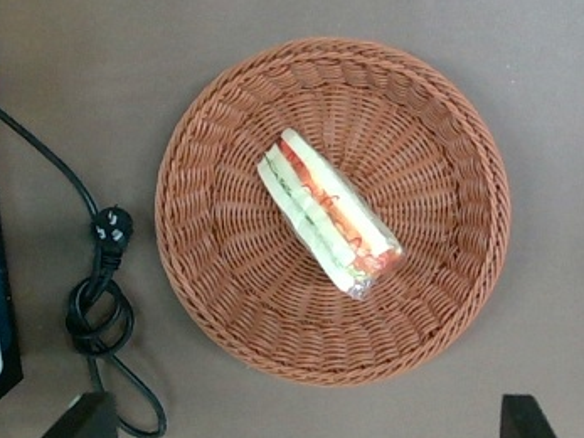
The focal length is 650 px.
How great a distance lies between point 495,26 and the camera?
21.30 inches

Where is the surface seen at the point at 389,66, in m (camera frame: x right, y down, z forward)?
(0.076, -0.119, 0.500)

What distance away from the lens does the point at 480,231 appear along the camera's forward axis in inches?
21.13

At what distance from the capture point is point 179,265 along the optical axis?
55.9cm

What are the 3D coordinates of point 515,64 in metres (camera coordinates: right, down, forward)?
(0.194, -0.134, 0.546)

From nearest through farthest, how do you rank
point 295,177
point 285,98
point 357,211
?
point 357,211, point 295,177, point 285,98

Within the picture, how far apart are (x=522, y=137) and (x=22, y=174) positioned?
0.45m

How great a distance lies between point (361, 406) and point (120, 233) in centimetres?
27.6

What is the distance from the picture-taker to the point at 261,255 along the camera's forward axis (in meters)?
0.59

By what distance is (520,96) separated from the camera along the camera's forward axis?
0.55 metres

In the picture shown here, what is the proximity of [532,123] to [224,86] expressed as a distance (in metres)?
0.27

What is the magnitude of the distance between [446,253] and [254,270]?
0.566ft

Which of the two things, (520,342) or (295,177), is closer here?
(295,177)

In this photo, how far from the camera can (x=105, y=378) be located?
64.8 cm

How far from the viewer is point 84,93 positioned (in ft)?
1.94

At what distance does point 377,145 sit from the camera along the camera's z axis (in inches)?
21.89

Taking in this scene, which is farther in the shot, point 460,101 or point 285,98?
point 285,98

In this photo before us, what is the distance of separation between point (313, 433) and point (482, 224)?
0.27 m

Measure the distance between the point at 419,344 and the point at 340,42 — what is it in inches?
10.22

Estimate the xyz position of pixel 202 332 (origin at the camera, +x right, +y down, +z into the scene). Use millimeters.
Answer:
(-82, 106, 630)

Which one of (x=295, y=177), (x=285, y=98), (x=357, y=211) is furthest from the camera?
(x=285, y=98)

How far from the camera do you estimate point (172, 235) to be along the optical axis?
55.6 centimetres

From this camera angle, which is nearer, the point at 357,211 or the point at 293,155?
the point at 357,211
